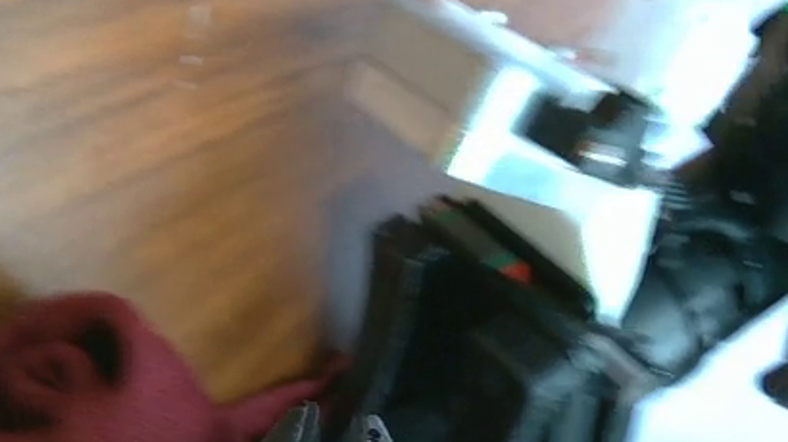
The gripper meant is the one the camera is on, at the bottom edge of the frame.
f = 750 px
What about the dark red cloth napkin seen at 79,433, within 1.4 in of the jaw tips?
=> no
